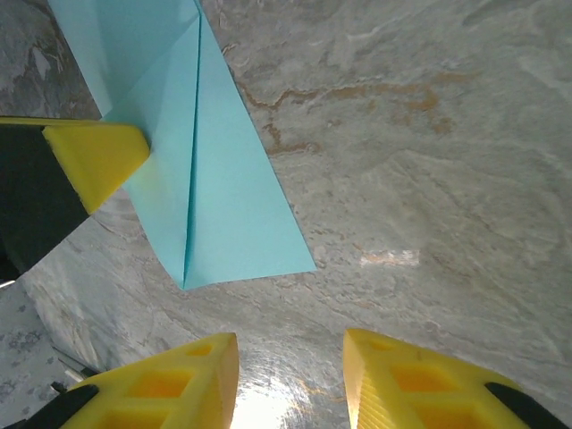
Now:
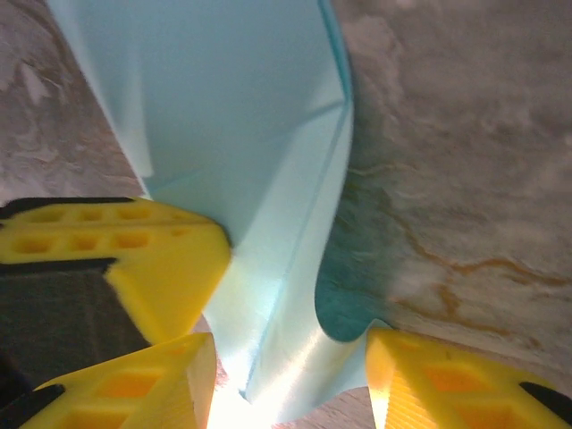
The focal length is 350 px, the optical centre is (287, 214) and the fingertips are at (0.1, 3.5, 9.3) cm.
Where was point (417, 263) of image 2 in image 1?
[255, 113]
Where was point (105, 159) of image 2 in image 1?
[88, 108]
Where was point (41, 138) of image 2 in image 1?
[48, 107]
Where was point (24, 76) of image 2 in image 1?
[34, 57]
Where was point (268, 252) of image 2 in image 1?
[174, 138]
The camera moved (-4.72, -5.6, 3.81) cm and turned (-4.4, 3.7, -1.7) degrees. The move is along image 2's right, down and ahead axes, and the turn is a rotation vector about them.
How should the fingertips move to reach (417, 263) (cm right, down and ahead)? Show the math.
Match in image 1: (255, 113)
Lens distortion: small
Without the rotation = (255, 113) rotated by (4.4, -3.7, 1.7) degrees = (234, 81)
Disparity in x = 234 - 417 = -183 px
Pixels from centre = 234 - 287 = -53 px
Depth = (focal length × move right - pixels from centre × move ahead) / disparity = (350 × (-4.72) - (-53) × 3.81) / (-183) = (-1652 - (-201.93)) / (-183) = -1450.07 / (-183) = 7.9 cm
Right of the camera = (x - centre x) × depth / focal length = (417 - 287) × 7.9 / 350 = 2.9 cm
Down from the camera = (y - centre y) × depth / focal length = (263 - 214) × 7.9 / 350 = 1.1 cm
Offset = (right, down, depth) - fingertips = (2.9, 1.1, 7.9) - (0.1, 3.5, 9.3) = (2.8, -2.4, -1.4) cm
Between the fingers? no
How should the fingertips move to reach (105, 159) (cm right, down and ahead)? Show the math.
Match in image 1: (88, 108)
Lens distortion: small
Without the rotation = (88, 108) rotated by (4.4, -3.7, 1.7) degrees = (55, 66)
Disparity in y = 66 - 159 = -93 px
Pixels from centre = 66 - 214 = -148 px
Depth = (focal length × move down - pixels from centre × move ahead) / disparity = (350 × (-5.6) - (-148) × 3.81) / (-93) = (-1960 - (-563.88)) / (-93) = -1396.12 / (-93) = 15.0 cm
Right of the camera = (x - centre x) × depth / focal length = (105 - 287) × 15.0 / 350 = -7.8 cm
Down from the camera = (y - centre y) × depth / focal length = (159 - 214) × 15.0 / 350 = -2.4 cm
Offset = (right, down, depth) - fingertips = (-7.8, -2.4, 15.0) - (0.1, 3.5, 9.3) = (-7.9, -5.9, 5.7) cm
Between the fingers? no
